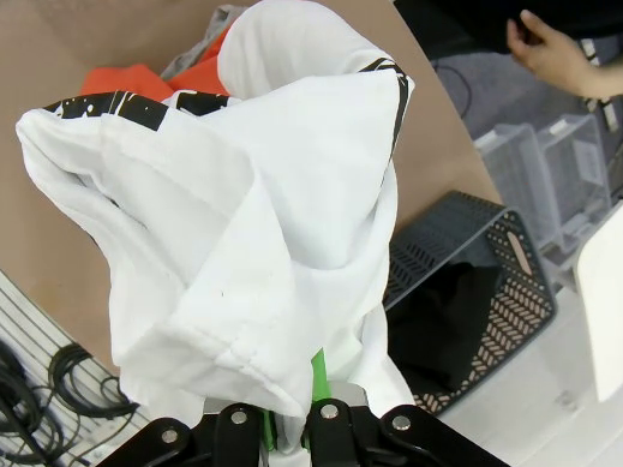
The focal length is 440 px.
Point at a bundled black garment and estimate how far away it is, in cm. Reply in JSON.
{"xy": [436, 327], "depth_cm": 47.6}
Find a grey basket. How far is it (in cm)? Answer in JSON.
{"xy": [466, 228], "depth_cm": 49.5}
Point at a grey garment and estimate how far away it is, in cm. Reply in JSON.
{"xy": [180, 63], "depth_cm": 42.7}
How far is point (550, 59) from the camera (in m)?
0.440
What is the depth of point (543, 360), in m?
1.691
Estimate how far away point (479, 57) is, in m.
1.426
